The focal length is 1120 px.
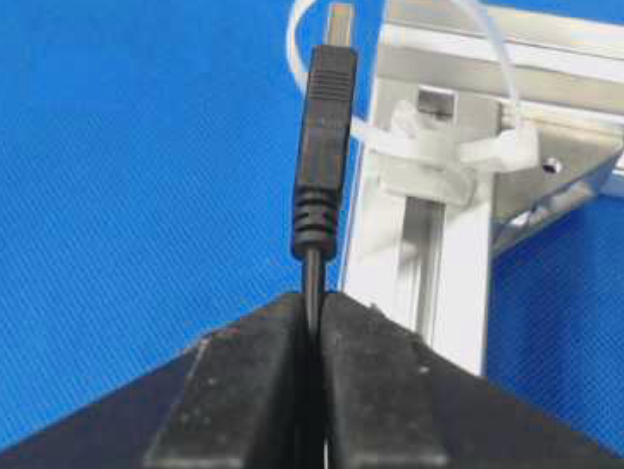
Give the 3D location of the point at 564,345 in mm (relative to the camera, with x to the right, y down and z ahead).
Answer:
(55, 24, 241)

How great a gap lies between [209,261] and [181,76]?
0.05 meters

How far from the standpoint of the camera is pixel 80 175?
0.851 ft

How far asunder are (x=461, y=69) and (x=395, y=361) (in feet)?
0.46

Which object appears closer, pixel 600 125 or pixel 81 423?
pixel 81 423

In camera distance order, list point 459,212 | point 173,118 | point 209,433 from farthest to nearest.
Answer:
point 173,118
point 459,212
point 209,433

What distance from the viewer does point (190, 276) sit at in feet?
0.81

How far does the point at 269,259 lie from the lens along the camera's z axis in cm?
24.9

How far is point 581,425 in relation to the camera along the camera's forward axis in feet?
0.76

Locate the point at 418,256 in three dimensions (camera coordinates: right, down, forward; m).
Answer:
(0.022, 0.004, 0.230)

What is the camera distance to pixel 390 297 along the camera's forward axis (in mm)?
223

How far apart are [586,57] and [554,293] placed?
5.2cm

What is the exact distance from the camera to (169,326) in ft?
0.79

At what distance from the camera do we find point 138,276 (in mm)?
246

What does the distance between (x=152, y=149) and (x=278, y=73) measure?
0.04 m

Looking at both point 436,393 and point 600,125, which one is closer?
point 436,393

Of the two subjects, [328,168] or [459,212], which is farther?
[459,212]

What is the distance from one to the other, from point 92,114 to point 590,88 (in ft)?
0.38

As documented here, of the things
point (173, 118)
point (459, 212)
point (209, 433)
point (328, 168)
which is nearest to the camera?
point (209, 433)

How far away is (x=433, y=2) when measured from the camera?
0.815 feet

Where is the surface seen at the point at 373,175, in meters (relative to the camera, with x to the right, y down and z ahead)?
(0.013, -0.012, 0.234)

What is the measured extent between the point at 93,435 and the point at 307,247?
7.4cm

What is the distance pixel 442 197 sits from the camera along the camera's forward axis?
0.752ft
